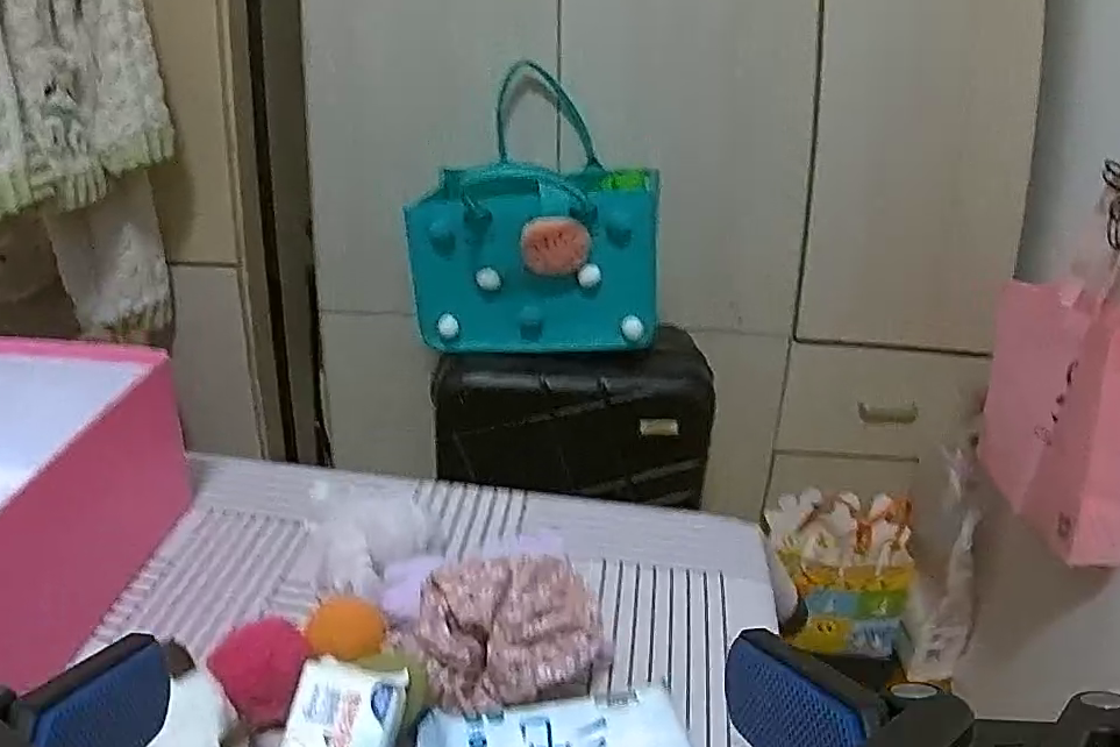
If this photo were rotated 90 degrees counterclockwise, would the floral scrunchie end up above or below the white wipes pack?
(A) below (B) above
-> B
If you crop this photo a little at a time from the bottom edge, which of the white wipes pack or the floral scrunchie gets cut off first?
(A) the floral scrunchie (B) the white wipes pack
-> B
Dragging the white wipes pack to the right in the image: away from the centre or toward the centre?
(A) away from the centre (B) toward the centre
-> B
